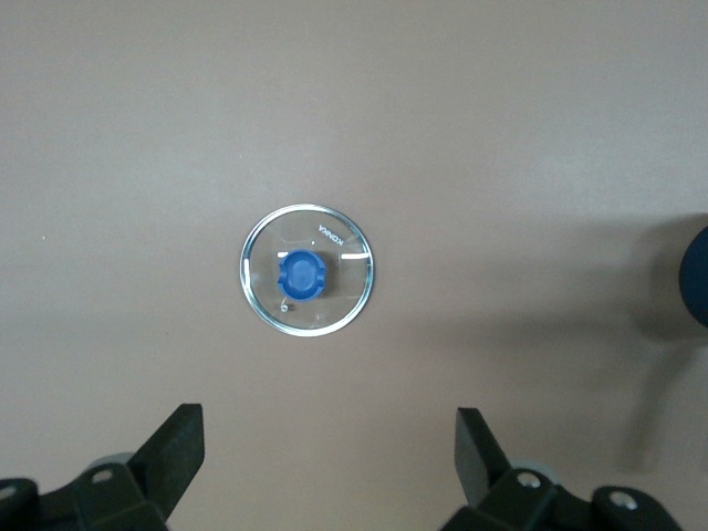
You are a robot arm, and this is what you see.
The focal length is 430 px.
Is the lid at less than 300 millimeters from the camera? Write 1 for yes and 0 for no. 0
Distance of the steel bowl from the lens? Not in view.
